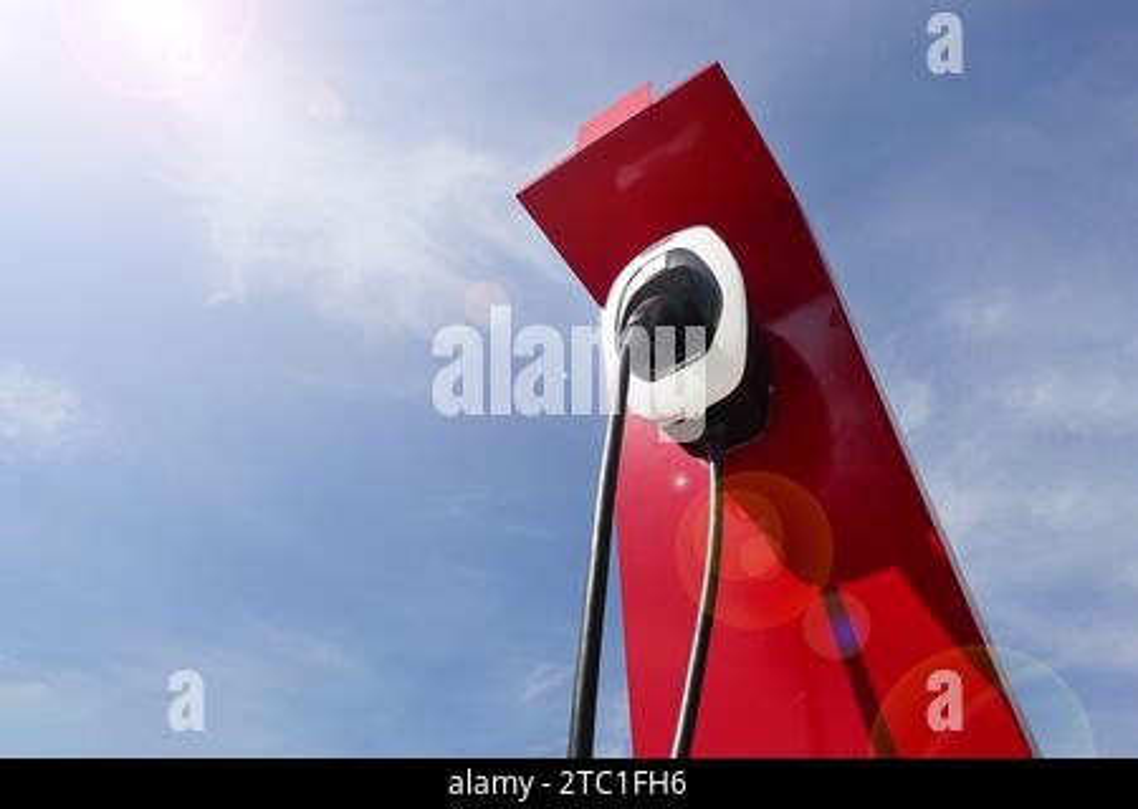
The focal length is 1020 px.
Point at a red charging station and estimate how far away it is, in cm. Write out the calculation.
Position in the image: (787, 496)
Edge pixels: (641, 92), (868, 754)
Apparent span = sqrt((868 - 641)**2 + (754 - 92)**2) = 700 px
Real span ~ 117.0 cm
Depth = focal length * real span / apparent span = 1020 * 117.0 / 700 = 170.5 cm
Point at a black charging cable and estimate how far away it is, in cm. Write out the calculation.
Position in the image: (600, 544)
Edge pixels: (590, 757), (656, 297)
Apparent span = sqrt((656 - 590)**2 + (757 - 297)**2) = 465 px
Real span ~ 59.6 cm
Depth = focal length * real span / apparent span = 1020 * 59.6 / 465 = 130.7 cm
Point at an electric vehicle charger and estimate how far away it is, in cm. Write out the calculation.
Position in the image: (691, 403)
Edge pixels: (590, 757), (701, 226)
Apparent span = sqrt((701 - 590)**2 + (757 - 226)**2) = 542 px
Real span ~ 86.4 cm
Depth = focal length * real span / apparent span = 1020 * 86.4 / 542 = 162.6 cm
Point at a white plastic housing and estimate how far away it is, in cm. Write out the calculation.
Position in the image: (716, 355)
Edge pixels: (673, 423), (691, 228)
Apparent span = sqrt((691 - 673)**2 + (423 - 228)**2) = 196 px
Real span ~ 30.9 cm
Depth = focal length * real span / apparent span = 1020 * 30.9 / 196 = 160.8 cm
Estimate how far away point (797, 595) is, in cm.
166.0
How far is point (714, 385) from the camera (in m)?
1.616
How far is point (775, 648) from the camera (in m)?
1.661
